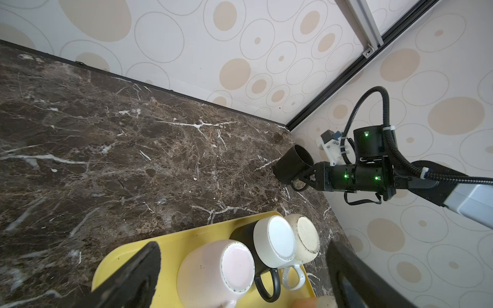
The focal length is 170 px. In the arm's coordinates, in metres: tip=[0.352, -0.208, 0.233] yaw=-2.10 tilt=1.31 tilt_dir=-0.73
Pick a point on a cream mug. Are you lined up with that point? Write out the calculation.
Cream mug: pixel (216, 272)
Going straight down, the gripper lands at: (141, 302)
Error right in the picture ≈ 0.051 m
Error up in the picture ≈ 0.020 m
Picture right, in the arm's axes = (cos(yaw), sin(yaw)) = (cos(-2.10), sin(-2.10)) = (-0.505, -0.863)
Picture up, in the arm's axes = (-sin(yaw), cos(yaw)) = (0.863, -0.505)
Move = error right * picture right + error up * picture up = 0.051 * (-0.505, -0.863) + 0.020 * (0.863, -0.505) = (-0.008, -0.054) m
Goal = tip + move = (0.352, -0.208) + (-0.008, -0.054) = (0.344, -0.262) m
Length of the move = sqrt((-0.008)^2 + (-0.054)^2) = 0.055 m
Lined up (within 0.02 m)? 0.055 >= 0.02, so no
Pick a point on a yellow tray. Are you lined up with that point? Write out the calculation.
Yellow tray: pixel (177, 244)
Going straight down, the gripper lands at: (141, 302)
Error right in the picture ≈ 0.026 m
Error up in the picture ≈ 0.071 m
Picture right, in the arm's axes = (cos(yaw), sin(yaw)) = (cos(-2.10), sin(-2.10)) = (-0.505, -0.863)
Picture up, in the arm's axes = (-sin(yaw), cos(yaw)) = (0.863, -0.505)
Move = error right * picture right + error up * picture up = 0.026 * (-0.505, -0.863) + 0.071 * (0.863, -0.505) = (0.048, -0.058) m
Goal = tip + move = (0.352, -0.208) + (0.048, -0.058) = (0.400, -0.266) m
Length of the move = sqrt(0.048^2 + (-0.058)^2) = 0.075 m
Lined up (within 0.02 m)? 0.075 >= 0.02, so no
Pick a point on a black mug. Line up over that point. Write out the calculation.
Black mug: pixel (267, 235)
Going straight down, the gripper lands at: (141, 302)
Error right in the picture ≈ 0.133 m
Error up in the picture ≈ 0.076 m
Picture right, in the arm's axes = (cos(yaw), sin(yaw)) = (cos(-2.10), sin(-2.10)) = (-0.505, -0.863)
Picture up, in the arm's axes = (-sin(yaw), cos(yaw)) = (0.863, -0.505)
Move = error right * picture right + error up * picture up = 0.133 * (-0.505, -0.863) + 0.076 * (0.863, -0.505) = (-0.002, -0.153) m
Goal = tip + move = (0.352, -0.208) + (-0.002, -0.153) = (0.350, -0.361) m
Length of the move = sqrt((-0.002)^2 + (-0.153)^2) = 0.153 m
Lined up before moving (within 0.02 m)? 0.153 >= 0.02, so no
